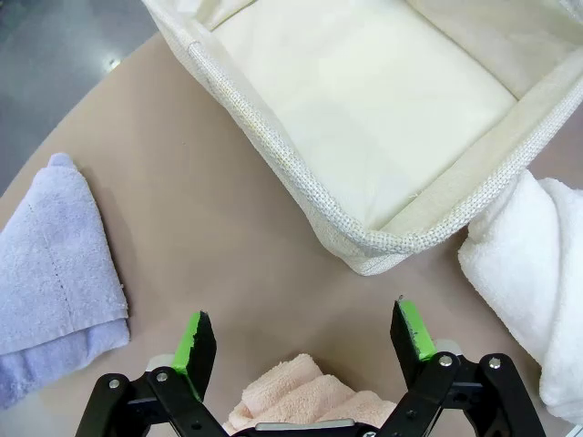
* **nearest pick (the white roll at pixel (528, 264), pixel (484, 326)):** the white roll at pixel (528, 264)
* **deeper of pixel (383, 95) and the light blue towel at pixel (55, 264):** pixel (383, 95)
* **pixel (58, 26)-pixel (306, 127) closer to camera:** pixel (306, 127)
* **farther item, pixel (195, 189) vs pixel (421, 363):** pixel (195, 189)
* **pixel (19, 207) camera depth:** 0.214 m
